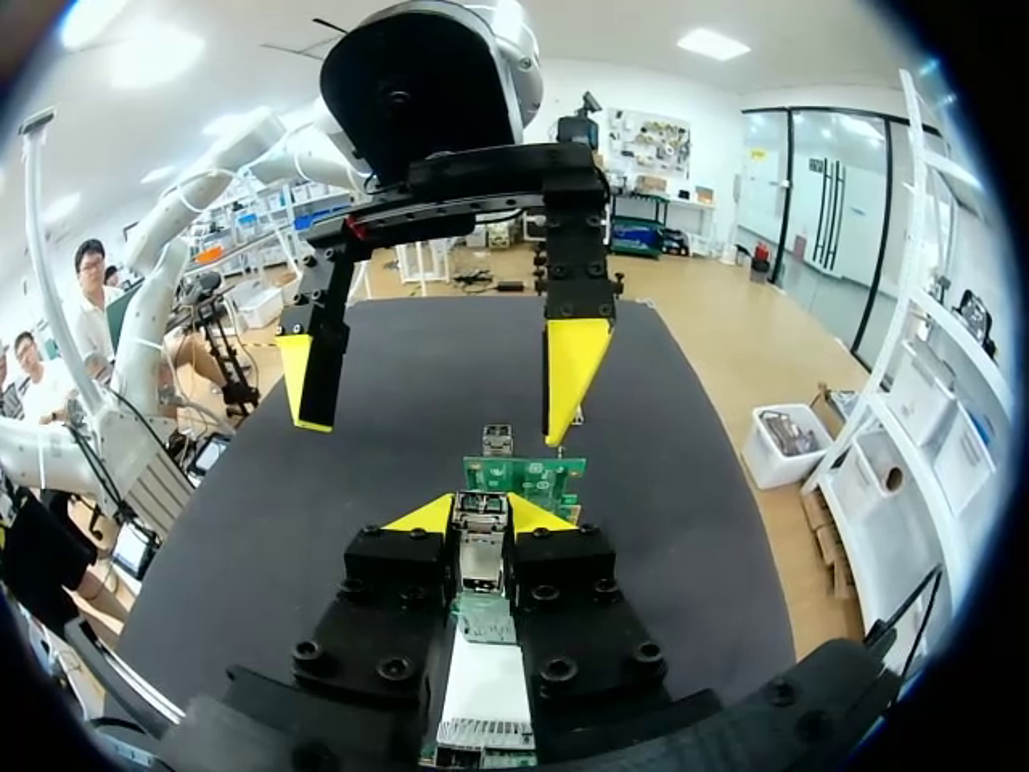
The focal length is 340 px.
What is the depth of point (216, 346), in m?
1.301
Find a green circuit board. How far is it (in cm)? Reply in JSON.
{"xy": [541, 481], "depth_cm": 18.4}
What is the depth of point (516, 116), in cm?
11.2
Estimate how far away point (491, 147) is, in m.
0.116
